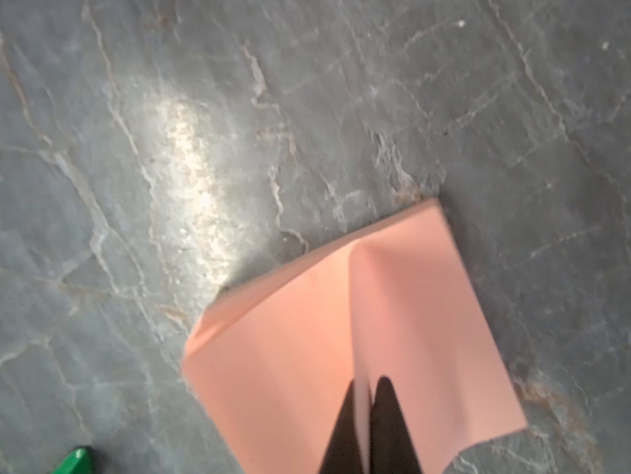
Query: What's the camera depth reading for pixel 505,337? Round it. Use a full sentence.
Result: Looking through the camera, pixel 505,337 is about 12 centimetres away.
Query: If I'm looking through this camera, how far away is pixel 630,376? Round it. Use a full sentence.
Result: Relative to the camera, pixel 630,376 sits at a depth of 12 centimetres.
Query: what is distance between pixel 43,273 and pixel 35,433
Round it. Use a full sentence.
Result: In the real scene, pixel 43,273 and pixel 35,433 are separated by 6 centimetres, point to point.
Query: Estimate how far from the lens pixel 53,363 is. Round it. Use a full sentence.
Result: The estimated depth of pixel 53,363 from the camera is 15 centimetres.
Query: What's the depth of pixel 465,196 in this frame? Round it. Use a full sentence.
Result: Pixel 465,196 has a depth from the camera of 11 centimetres.
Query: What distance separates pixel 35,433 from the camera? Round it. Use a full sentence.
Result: Along the camera's viewing axis, pixel 35,433 is 16 centimetres out.
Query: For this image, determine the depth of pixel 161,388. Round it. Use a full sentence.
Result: Measured from the camera, pixel 161,388 is 14 centimetres away.
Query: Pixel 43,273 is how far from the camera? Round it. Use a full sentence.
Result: The camera is separated from pixel 43,273 by 13 centimetres.
